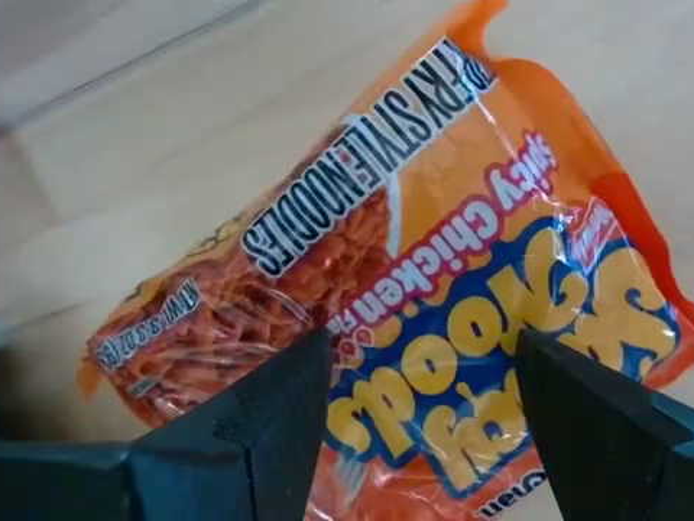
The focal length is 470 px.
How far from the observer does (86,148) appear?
0.472 ft

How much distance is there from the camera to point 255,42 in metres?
0.134

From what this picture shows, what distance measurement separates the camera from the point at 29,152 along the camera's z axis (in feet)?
0.479

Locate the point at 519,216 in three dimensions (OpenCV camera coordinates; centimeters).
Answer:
(3.7, -0.9, 9.7)

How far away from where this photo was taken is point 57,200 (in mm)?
147

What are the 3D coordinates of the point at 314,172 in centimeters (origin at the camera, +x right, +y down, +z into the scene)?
(-0.7, -2.0, 10.6)

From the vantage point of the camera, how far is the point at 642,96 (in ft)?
0.404

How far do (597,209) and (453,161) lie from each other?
0.034m

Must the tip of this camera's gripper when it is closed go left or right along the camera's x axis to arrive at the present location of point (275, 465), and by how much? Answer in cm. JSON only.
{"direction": "left", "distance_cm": 2.8}

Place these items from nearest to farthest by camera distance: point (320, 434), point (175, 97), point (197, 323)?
point (320, 434) < point (197, 323) < point (175, 97)

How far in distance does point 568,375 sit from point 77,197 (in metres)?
0.143

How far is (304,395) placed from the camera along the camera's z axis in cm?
8.1

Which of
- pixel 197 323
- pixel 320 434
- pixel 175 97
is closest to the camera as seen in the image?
pixel 320 434

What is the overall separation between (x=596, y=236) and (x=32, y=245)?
0.524ft

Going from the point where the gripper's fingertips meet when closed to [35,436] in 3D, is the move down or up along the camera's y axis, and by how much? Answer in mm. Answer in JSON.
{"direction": "down", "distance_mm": 37}

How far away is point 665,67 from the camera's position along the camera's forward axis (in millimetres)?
122

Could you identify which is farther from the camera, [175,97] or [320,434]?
[175,97]

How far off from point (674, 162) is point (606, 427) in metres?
0.094

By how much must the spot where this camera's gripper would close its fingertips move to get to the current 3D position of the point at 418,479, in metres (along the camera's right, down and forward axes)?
(0.000, 0.032, 0.001)

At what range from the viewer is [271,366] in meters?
0.084

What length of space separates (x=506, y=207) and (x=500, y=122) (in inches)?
0.71

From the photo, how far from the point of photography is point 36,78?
14.3 centimetres

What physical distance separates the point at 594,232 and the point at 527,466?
5.6cm

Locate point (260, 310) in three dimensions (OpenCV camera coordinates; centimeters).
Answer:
(-2.0, 1.2, 11.3)

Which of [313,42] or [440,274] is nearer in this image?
[440,274]

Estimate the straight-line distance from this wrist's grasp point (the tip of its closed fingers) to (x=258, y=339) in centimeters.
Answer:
3.9
